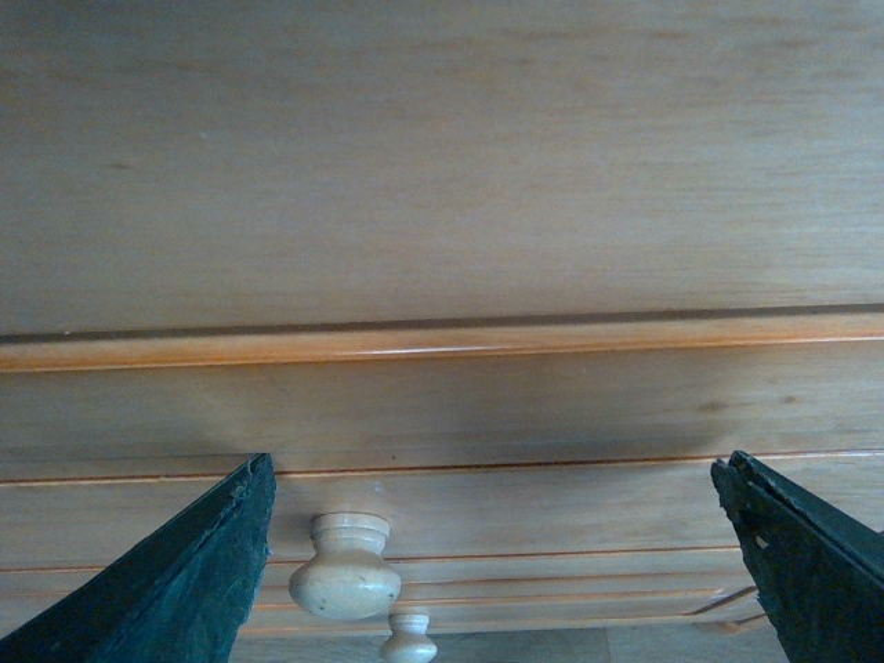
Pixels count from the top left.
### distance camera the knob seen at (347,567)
about 11.4 cm

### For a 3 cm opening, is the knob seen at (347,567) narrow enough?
yes

